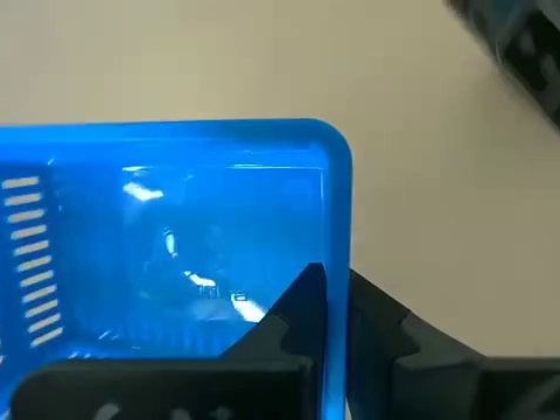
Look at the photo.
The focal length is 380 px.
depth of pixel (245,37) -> Depth: 11.1 inches.
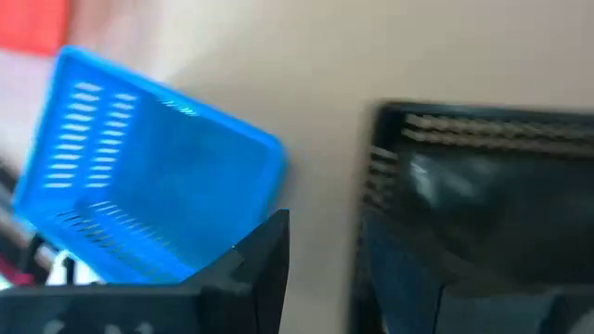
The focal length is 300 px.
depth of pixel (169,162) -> Depth: 9.2 inches.
